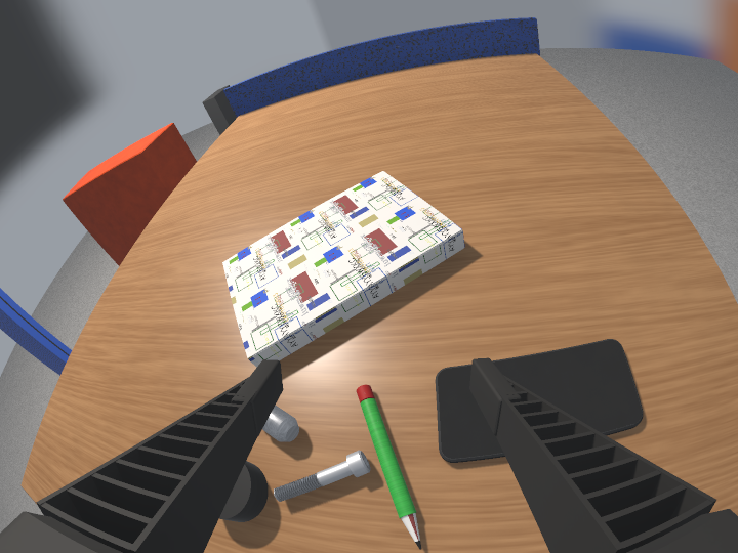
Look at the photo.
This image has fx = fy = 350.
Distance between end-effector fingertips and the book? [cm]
21.0

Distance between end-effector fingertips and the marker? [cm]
11.1

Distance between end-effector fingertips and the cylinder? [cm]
16.4

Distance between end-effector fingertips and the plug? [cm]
14.1

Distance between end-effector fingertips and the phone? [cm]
15.9

